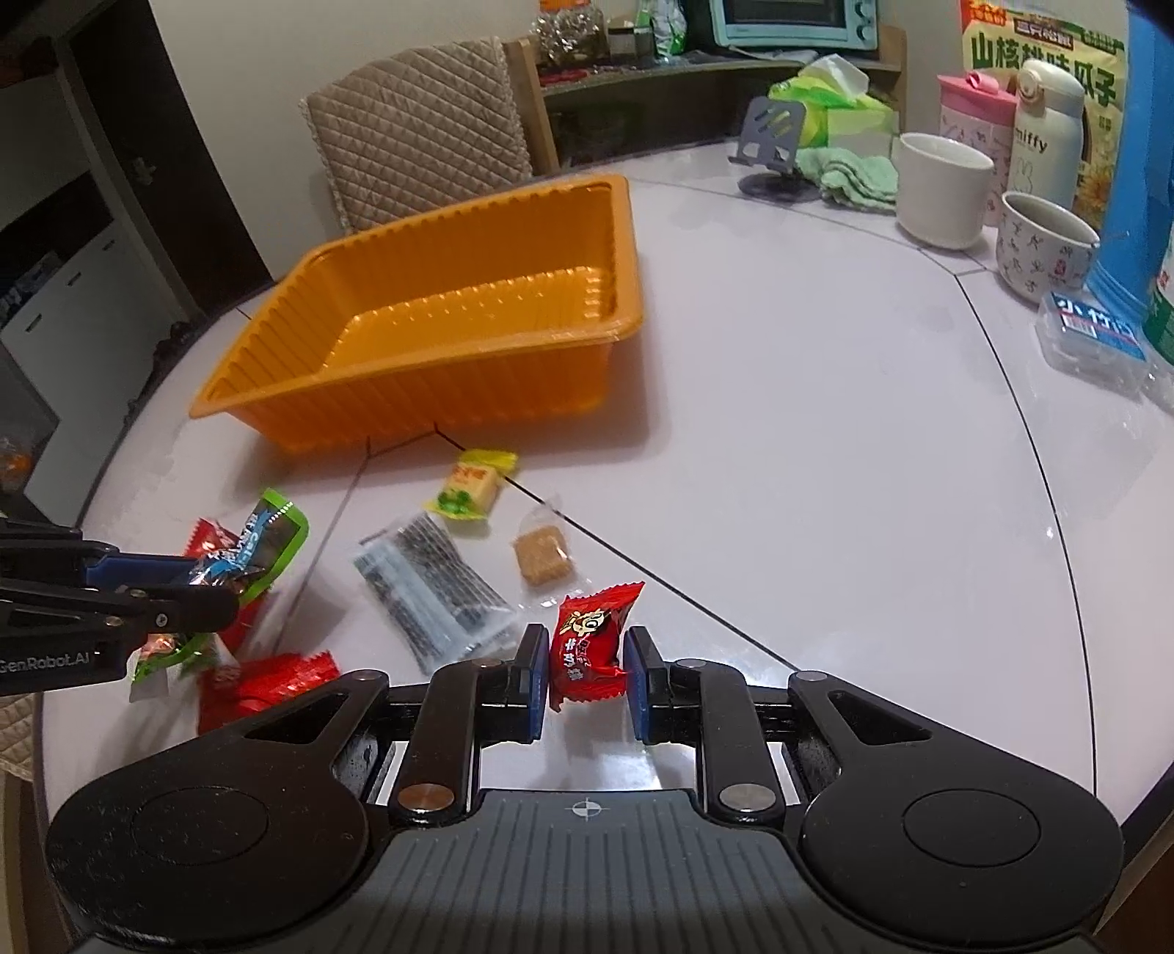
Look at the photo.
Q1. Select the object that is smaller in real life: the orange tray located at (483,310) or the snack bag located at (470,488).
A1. The snack bag

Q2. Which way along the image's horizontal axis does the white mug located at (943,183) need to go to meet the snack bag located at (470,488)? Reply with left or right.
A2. Left

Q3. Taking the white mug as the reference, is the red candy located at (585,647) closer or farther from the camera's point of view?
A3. Closer

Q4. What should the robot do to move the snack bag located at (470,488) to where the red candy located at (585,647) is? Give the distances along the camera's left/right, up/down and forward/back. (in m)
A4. 0.056 m to the right, 0.046 m down, 0.122 m back

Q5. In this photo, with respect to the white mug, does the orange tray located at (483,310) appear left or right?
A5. Left

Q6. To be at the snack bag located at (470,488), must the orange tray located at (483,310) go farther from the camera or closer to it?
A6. Closer

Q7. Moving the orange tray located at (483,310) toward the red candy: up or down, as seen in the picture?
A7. Down

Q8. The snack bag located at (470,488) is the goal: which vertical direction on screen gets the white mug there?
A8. Down

